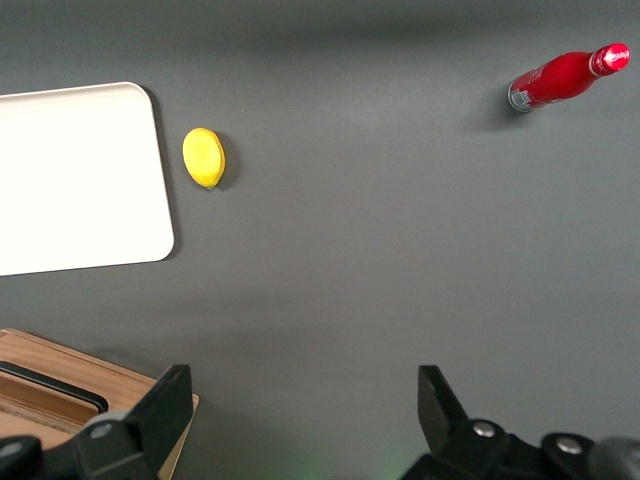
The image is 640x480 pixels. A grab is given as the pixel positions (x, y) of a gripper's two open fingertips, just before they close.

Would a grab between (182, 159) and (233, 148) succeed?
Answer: Yes

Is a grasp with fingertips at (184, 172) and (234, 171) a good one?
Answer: Yes

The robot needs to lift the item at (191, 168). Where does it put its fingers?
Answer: [[209, 127], [212, 189]]

